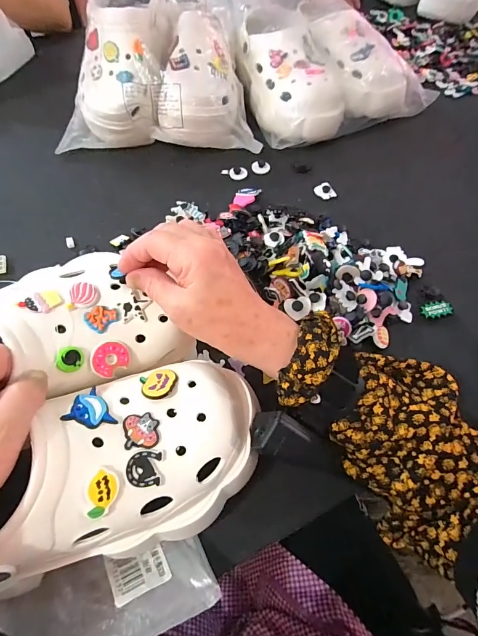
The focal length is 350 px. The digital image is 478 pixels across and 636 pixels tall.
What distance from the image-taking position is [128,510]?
0.226m

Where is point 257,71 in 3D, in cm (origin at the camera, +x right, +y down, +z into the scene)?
(2.9, -39.3, 56.4)

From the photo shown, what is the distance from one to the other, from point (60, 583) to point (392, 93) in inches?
28.60

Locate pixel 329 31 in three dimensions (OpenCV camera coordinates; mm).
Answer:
(147, -463, 571)

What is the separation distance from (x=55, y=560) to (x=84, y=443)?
0.074 metres

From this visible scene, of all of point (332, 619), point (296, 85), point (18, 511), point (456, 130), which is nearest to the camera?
point (18, 511)

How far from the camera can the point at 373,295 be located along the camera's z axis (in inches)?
14.86

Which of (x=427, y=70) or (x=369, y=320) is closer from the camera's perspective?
(x=369, y=320)

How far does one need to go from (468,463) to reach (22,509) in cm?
29.0

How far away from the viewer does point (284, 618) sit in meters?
0.447

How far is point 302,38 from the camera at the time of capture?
542 mm

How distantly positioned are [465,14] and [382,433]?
43.94 inches

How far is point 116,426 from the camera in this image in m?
0.236

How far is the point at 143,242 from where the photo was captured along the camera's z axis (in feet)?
0.838

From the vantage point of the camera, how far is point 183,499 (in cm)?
24.1

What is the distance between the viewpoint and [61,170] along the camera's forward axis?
507 mm

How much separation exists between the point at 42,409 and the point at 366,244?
393 mm

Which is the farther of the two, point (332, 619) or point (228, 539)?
point (332, 619)

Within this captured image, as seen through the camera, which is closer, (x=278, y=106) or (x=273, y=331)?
(x=273, y=331)

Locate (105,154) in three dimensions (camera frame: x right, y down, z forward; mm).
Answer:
(-200, -245, 533)

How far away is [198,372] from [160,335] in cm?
5.0

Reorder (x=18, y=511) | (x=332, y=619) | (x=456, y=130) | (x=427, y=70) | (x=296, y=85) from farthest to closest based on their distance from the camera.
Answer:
(x=427, y=70), (x=456, y=130), (x=296, y=85), (x=332, y=619), (x=18, y=511)

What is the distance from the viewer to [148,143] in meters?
0.542
